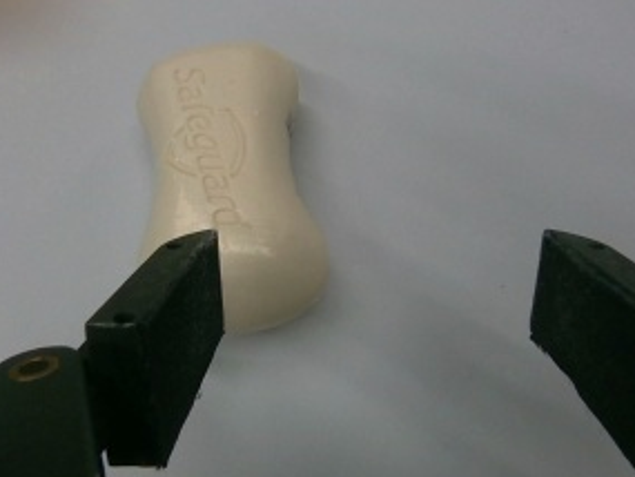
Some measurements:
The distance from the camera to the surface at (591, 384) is 8.0 centimeters.
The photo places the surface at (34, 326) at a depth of 14.8 centimeters.
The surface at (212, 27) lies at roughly 19.1 centimeters from the camera.
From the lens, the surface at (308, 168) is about 16.1 centimeters away.
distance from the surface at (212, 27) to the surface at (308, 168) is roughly 7.7 centimeters
